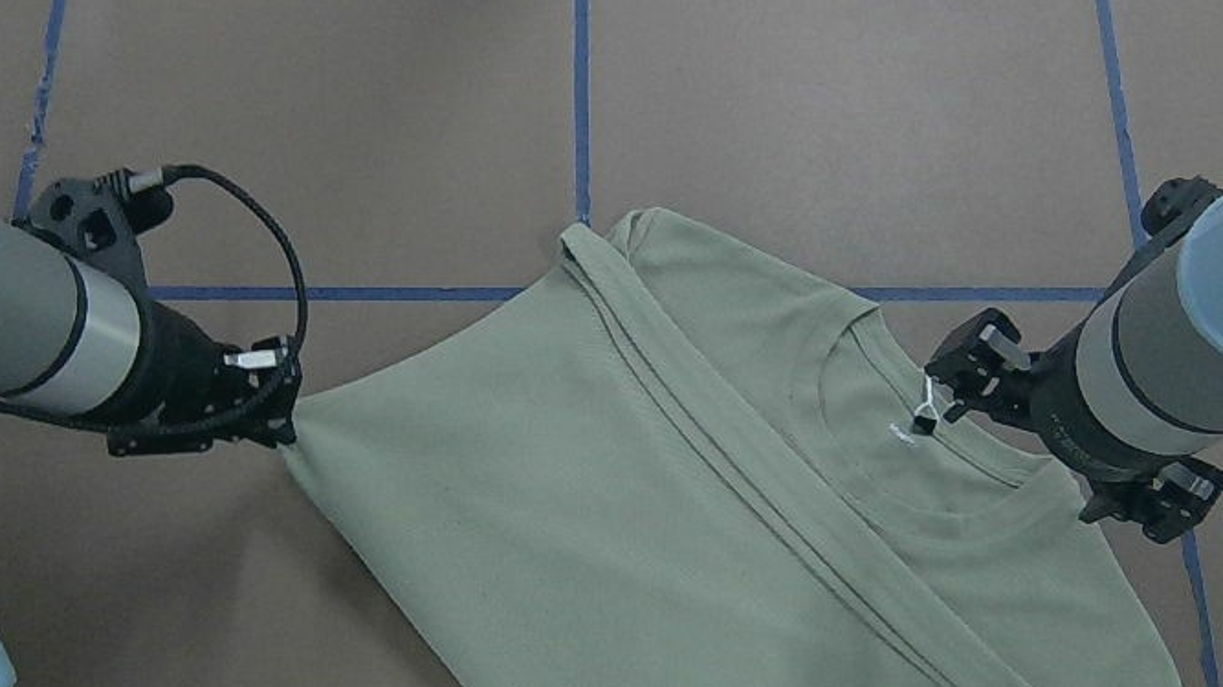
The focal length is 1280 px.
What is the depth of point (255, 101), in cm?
95.1
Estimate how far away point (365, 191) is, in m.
0.930
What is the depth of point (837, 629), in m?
0.814
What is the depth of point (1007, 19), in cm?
98.5
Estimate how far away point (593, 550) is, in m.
0.831
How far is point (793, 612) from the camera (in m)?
0.813
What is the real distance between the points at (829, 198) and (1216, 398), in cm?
48.2
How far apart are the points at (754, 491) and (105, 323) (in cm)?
42.2
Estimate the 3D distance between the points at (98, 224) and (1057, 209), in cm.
64.9
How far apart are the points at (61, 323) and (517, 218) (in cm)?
41.0
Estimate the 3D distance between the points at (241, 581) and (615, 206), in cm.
36.8
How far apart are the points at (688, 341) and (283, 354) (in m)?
0.289
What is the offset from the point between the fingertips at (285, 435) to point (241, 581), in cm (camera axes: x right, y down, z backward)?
-3.3, 9.4, -1.8
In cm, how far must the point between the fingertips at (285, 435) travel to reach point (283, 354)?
10.7
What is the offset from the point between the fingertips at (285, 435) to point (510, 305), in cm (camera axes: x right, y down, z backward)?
13.6, -9.0, -7.7
